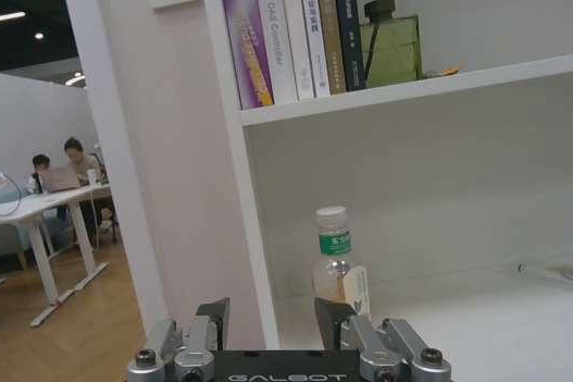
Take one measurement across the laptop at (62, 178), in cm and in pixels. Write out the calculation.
Physical span: about 34.9 cm
Opposite edges: (42, 182), (76, 176)
Span in pixels = sqrt((76 - 42)^2 + (182 - 176)^2) = 35 px
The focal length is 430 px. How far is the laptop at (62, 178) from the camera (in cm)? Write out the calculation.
Depth = focal length * physical span / span in pixels = 430 * 34.9 / 35 = 428.8 cm
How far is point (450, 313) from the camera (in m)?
0.650
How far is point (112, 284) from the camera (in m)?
3.397
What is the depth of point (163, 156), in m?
0.761
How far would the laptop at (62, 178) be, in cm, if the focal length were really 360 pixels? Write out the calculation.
Depth = focal length * physical span / span in pixels = 360 * 34.9 / 35 = 359.0 cm
